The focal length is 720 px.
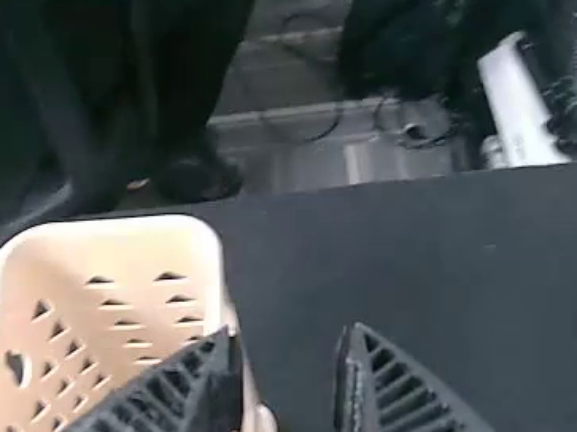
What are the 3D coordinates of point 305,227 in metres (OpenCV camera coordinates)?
(0.010, 0.007, 0.400)

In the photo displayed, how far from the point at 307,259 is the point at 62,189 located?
470 millimetres

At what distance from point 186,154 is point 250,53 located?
311mm

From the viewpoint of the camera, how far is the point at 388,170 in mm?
1015

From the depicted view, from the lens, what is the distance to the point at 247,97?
3.681 feet

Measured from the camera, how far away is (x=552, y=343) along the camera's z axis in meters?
0.347

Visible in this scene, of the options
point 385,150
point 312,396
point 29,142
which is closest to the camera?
point 312,396

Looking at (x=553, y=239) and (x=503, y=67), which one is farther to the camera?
(x=503, y=67)

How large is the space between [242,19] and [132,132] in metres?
0.186

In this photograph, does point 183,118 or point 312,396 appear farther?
point 183,118

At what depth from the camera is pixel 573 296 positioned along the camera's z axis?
1.174 ft

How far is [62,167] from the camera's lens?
2.516 feet

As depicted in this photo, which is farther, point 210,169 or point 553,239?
point 210,169

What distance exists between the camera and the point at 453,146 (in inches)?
39.89

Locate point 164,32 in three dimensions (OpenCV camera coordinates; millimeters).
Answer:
(-133, -197, 777)

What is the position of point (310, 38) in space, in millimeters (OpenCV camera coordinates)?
(36, -286, 1167)

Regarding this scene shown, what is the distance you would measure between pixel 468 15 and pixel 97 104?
489mm

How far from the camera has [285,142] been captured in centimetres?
106.5

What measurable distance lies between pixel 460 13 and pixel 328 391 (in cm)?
70.4

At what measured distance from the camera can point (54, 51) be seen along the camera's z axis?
0.699m

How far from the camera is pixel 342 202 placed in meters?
0.405

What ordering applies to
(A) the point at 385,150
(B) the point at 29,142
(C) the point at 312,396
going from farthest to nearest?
(A) the point at 385,150 → (B) the point at 29,142 → (C) the point at 312,396

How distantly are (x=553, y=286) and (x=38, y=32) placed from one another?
0.527m
